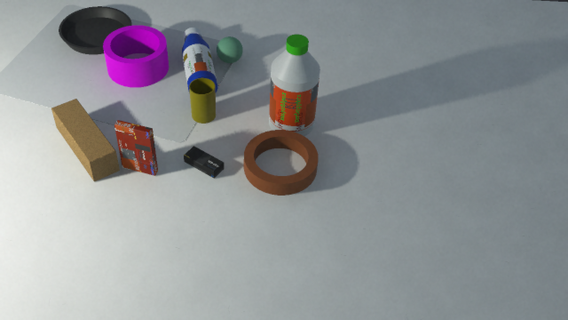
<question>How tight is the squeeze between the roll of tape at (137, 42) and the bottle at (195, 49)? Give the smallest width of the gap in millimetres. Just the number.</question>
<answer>23</answer>
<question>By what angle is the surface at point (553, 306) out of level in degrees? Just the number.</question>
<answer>0</answer>
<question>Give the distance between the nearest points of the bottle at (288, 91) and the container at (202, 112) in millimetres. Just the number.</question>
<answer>80</answer>
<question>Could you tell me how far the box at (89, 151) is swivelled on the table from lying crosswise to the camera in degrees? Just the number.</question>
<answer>54</answer>
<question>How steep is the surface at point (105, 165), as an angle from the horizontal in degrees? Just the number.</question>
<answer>90</answer>
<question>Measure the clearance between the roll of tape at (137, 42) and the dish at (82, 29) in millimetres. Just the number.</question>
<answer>6</answer>
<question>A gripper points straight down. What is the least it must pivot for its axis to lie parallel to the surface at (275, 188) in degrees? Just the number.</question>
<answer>1</answer>
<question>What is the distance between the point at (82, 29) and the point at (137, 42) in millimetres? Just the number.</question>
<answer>118</answer>
